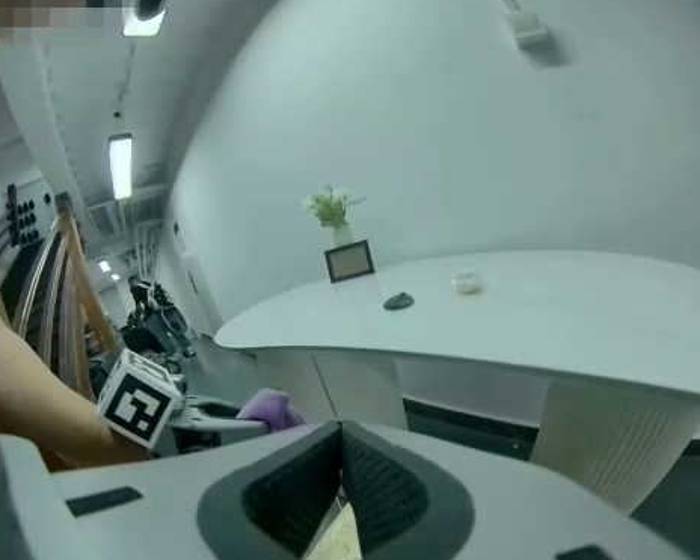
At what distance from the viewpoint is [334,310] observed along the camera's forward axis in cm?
47.6

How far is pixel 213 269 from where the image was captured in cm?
206.2

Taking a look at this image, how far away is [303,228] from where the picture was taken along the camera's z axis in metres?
1.08

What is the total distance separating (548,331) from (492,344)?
68 millimetres

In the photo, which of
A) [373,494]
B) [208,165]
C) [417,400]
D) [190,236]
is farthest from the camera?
[190,236]

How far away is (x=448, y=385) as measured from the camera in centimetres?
83.9

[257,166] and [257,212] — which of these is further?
[257,212]

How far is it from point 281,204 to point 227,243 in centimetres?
83.0

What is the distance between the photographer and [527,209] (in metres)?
0.52

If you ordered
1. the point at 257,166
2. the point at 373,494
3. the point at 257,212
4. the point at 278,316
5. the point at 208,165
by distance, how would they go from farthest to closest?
the point at 208,165 → the point at 257,212 → the point at 257,166 → the point at 278,316 → the point at 373,494

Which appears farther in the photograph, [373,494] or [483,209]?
[483,209]

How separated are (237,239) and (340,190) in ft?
3.72

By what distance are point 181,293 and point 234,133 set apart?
3.43 m

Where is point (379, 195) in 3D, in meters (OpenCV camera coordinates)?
(0.103, -0.298, 0.788)

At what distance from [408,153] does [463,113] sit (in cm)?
20.2

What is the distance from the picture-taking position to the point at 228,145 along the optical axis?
1.27 metres

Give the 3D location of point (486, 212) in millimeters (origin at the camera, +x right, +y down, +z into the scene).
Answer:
(384, -201, 593)

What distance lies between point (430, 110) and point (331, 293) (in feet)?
2.01

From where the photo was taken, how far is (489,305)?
0.30 m

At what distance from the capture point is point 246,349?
15.96 inches

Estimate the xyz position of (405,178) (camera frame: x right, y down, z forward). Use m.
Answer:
(0.177, -0.329, 0.712)

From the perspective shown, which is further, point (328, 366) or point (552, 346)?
point (328, 366)

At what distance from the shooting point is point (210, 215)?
1733 mm
